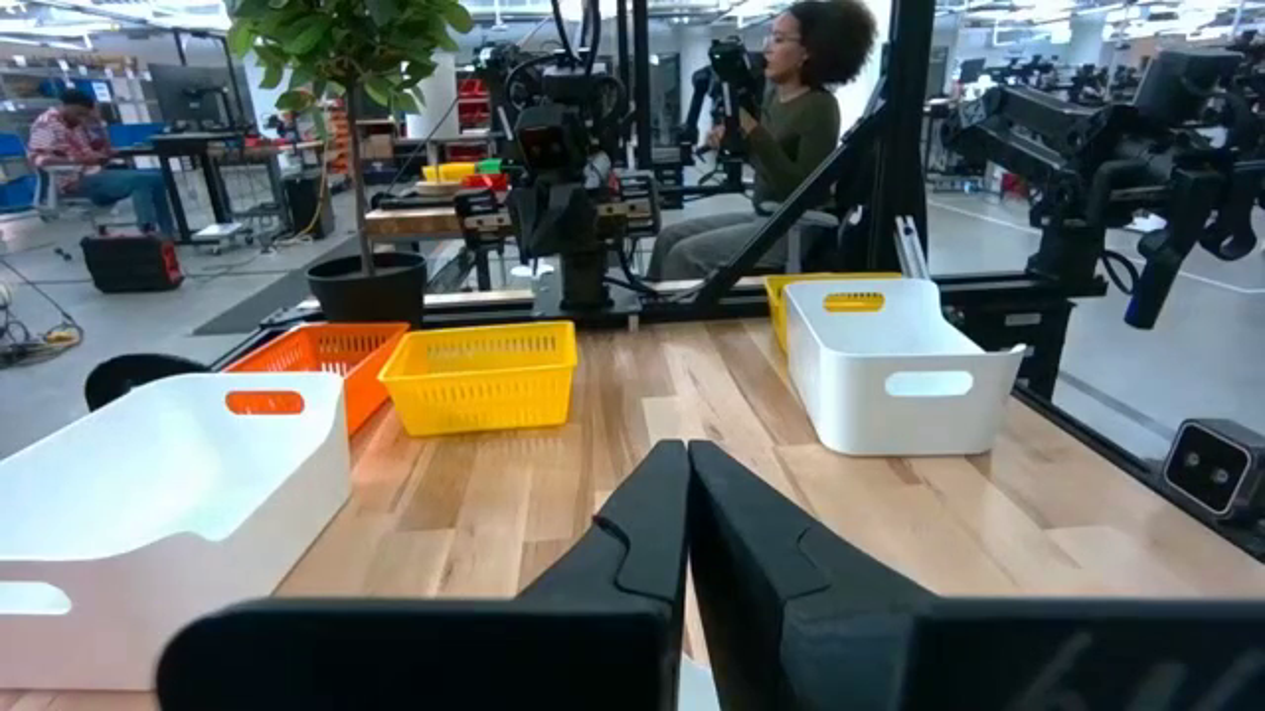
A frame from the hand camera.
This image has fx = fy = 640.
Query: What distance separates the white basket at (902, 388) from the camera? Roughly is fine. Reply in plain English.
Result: The distance between the lens and the white basket at (902, 388) is 45 cm.
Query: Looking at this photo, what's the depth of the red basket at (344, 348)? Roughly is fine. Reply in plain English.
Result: The estimated depth of the red basket at (344, 348) from the camera is 64 cm.
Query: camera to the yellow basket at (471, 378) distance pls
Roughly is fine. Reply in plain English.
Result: The yellow basket at (471, 378) sits 52 cm from the camera.
